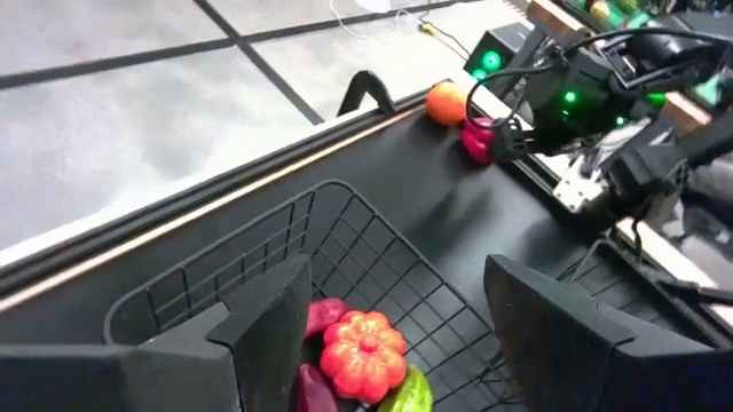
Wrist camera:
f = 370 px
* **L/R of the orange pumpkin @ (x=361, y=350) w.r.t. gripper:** left
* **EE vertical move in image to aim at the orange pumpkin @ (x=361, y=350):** down
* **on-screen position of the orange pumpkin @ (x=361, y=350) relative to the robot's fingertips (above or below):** below
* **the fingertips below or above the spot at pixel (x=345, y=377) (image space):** above
